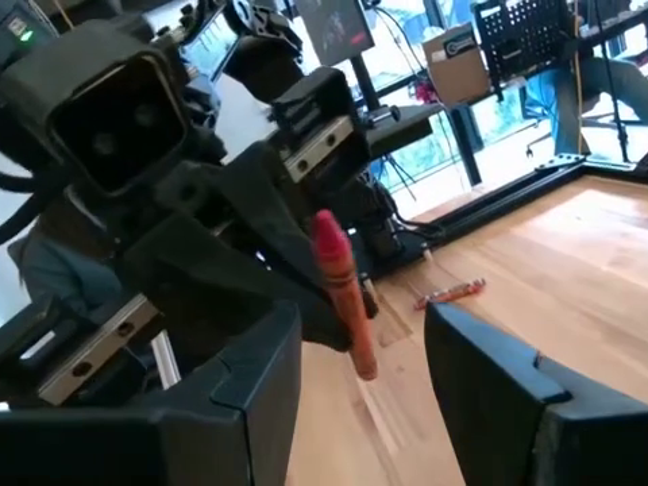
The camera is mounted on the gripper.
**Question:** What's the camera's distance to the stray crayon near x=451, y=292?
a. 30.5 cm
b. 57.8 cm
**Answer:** b

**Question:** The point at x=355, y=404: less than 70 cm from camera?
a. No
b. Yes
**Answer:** b

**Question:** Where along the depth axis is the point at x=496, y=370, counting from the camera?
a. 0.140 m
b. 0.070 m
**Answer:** b

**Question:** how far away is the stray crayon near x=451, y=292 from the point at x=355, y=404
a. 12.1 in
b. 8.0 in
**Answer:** b

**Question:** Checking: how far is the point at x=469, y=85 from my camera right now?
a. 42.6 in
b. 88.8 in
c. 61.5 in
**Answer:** b

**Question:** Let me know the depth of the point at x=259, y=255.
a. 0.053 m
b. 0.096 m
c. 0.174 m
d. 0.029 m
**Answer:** c

